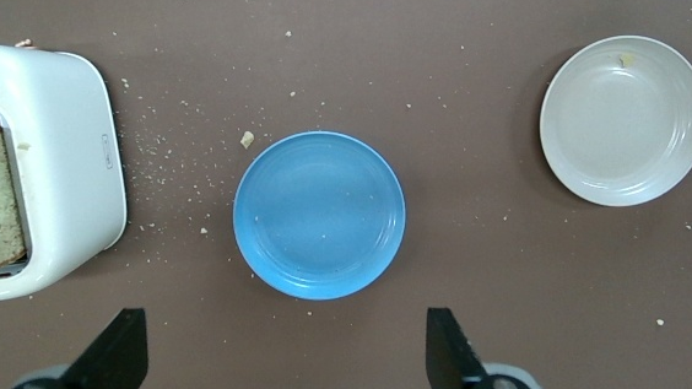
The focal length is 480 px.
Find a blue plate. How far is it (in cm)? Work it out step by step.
Location: (318, 219)
Opposite edges: (258, 276), (378, 156)
Apparent size = √((378 − 258)² + (276 − 156)²) = 170 px
True size ≈ 19.6 cm
Distance from the camera = focal length × true size ÷ apparent size = 480 × 19.6 ÷ 170 = 55.3 cm
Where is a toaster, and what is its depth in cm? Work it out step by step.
Location: (48, 100)
Opposite edges: (13, 46), (34, 291)
Apparent size = √((34 − 13)² + (291 − 46)²) = 246 px
True size ≈ 21.3 cm
Distance from the camera = focal length × true size ÷ apparent size = 480 × 21.3 ÷ 246 = 41.6 cm
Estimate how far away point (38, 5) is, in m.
0.539
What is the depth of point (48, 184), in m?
0.404
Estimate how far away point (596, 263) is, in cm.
58.2
